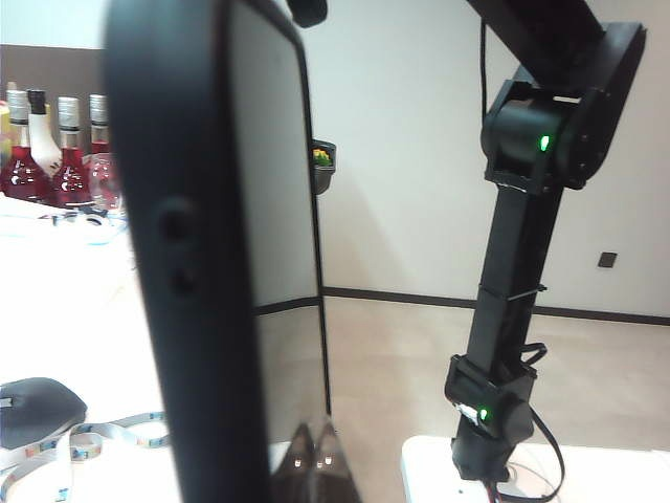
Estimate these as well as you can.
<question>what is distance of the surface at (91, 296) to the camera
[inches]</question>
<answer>Around 28.1 inches.</answer>
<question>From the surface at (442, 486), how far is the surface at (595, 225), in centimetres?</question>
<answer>I get 211.5 centimetres.</answer>
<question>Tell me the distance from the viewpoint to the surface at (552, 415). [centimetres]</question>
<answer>Maybe 173.7 centimetres.</answer>
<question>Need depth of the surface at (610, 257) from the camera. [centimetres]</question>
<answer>Its depth is about 233.7 centimetres.</answer>
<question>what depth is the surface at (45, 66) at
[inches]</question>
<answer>45.1 inches.</answer>
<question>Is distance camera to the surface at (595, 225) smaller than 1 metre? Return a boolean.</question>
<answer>false</answer>
